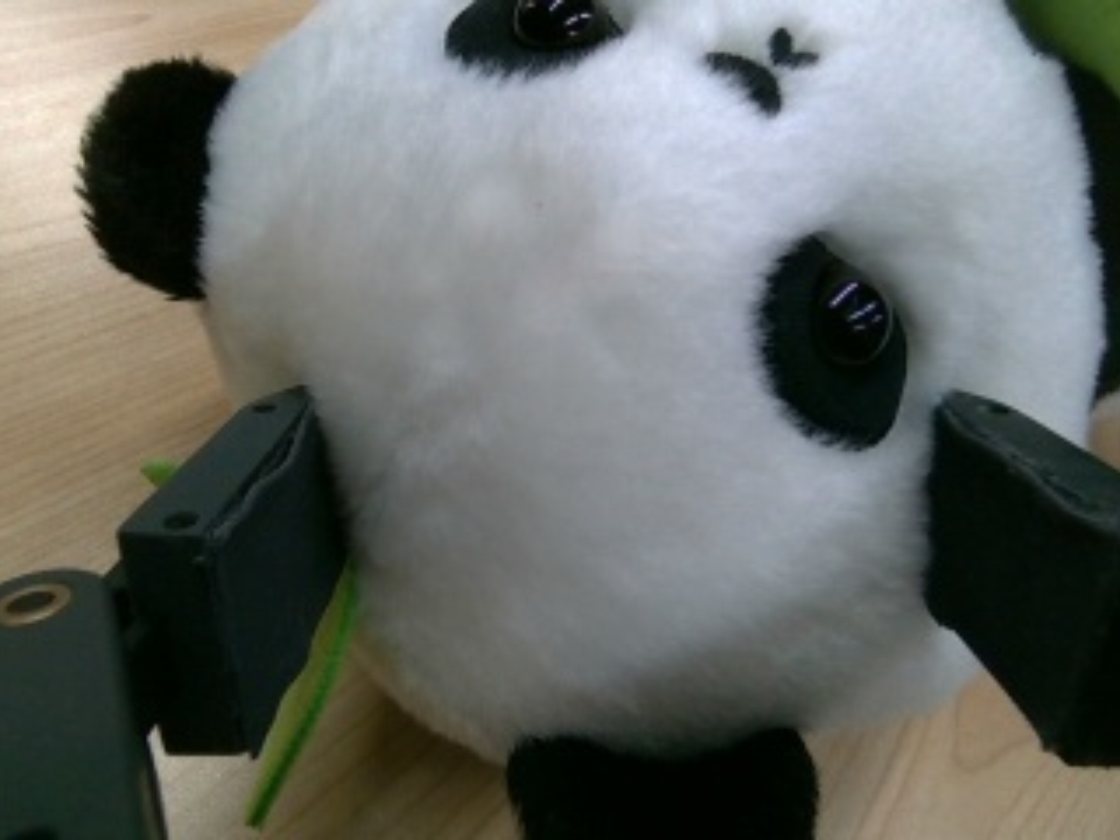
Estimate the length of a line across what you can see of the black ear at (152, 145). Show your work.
True size ≈ 2.7 cm
Edges: (133, 276), (164, 64)
Size in pixels = √((164 - 133)² + (276 - 64)²) = 214 px
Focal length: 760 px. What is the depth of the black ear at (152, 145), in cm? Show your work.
Depth = focal length · true size / size in pixels = 760 · 2.7 / 214 = 9.6 cm
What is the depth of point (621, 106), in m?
0.074
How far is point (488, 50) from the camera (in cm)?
8.0
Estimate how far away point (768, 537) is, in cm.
7.6
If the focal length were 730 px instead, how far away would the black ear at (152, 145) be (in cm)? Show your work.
Depth = focal length · true size / size in pixels = 730 · 2.7 / 214 = 9.2 cm
